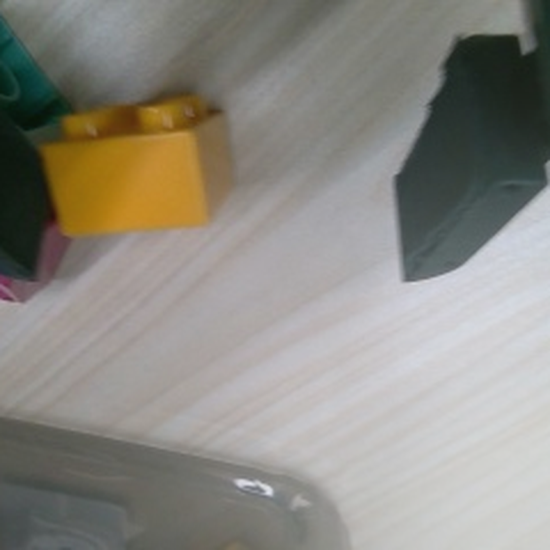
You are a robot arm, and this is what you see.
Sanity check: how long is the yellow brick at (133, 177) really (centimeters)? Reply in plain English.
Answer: It comes to about 4.0cm.
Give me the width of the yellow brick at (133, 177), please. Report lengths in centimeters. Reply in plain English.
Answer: About 2.6cm.
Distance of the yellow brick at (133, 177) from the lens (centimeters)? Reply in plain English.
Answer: Roughly 9.8cm from the viewpoint.
